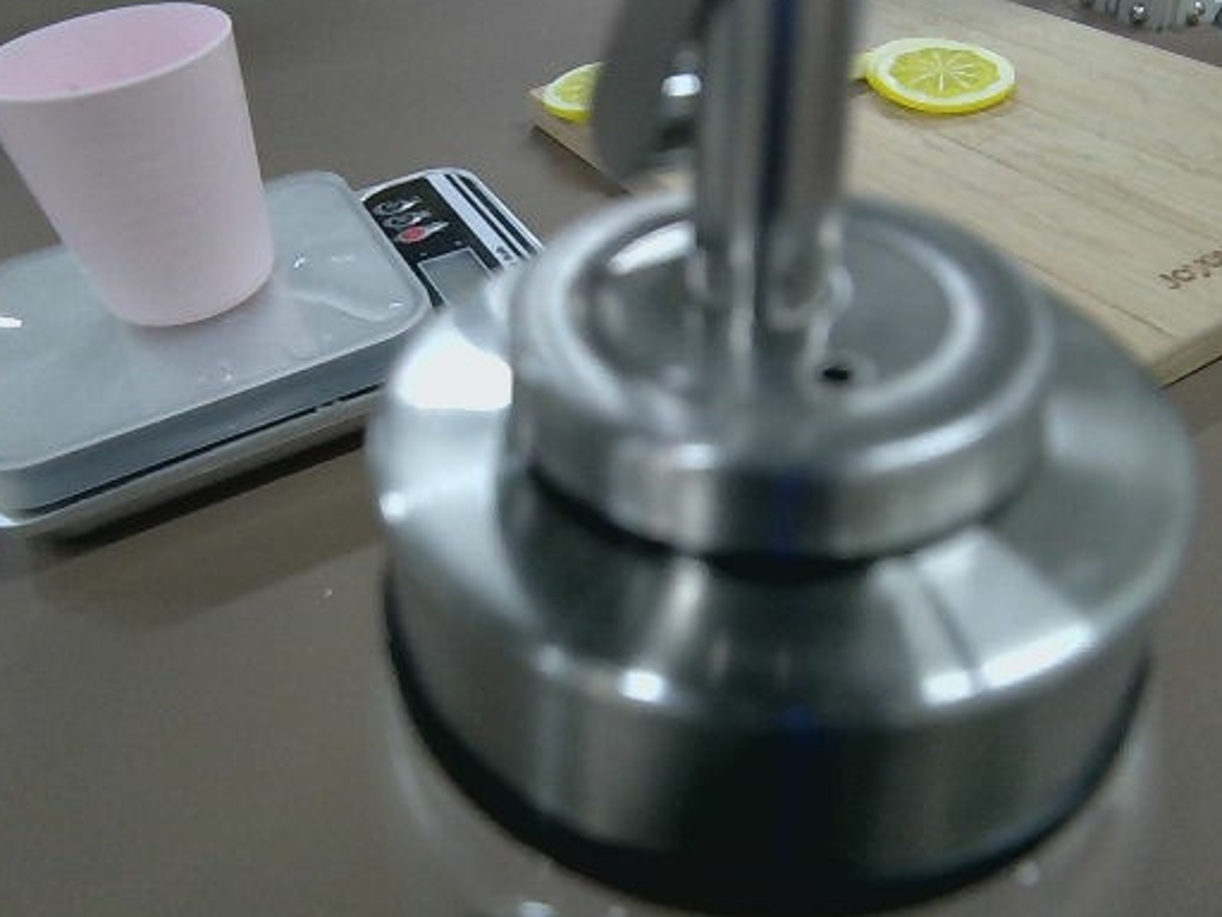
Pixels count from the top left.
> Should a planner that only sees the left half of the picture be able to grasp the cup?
yes
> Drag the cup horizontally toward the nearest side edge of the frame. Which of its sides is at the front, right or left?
left
